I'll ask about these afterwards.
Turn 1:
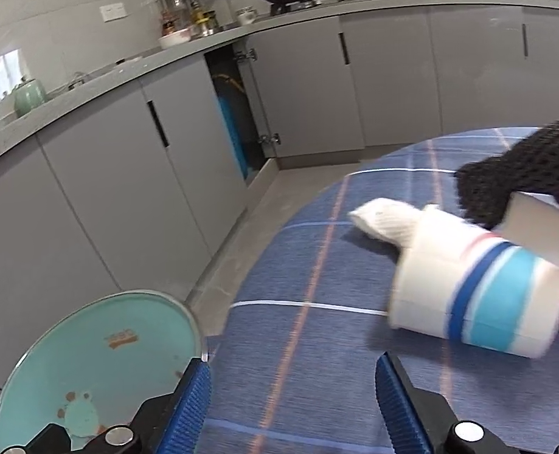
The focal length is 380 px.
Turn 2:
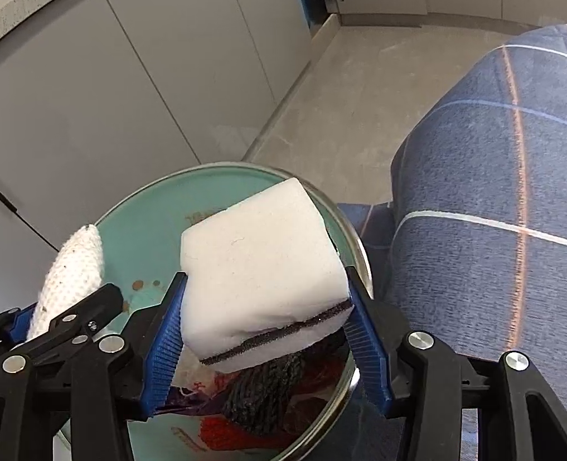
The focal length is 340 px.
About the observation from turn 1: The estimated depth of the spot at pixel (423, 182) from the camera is 0.34 metres.
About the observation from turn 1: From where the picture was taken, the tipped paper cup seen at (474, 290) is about 0.16 metres away.
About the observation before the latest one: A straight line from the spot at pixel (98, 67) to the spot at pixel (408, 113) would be 1.44 metres long.
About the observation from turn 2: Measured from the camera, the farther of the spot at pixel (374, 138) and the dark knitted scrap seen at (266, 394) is the spot at pixel (374, 138).
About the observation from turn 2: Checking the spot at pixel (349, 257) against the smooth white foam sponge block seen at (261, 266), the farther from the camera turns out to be the spot at pixel (349, 257).
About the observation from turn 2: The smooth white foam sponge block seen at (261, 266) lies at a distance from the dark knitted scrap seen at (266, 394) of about 0.15 metres.
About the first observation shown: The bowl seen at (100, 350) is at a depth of 0.36 metres.
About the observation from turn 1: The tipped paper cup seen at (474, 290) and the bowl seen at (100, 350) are 0.36 metres apart.
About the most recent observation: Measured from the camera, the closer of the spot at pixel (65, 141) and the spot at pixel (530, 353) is the spot at pixel (530, 353).
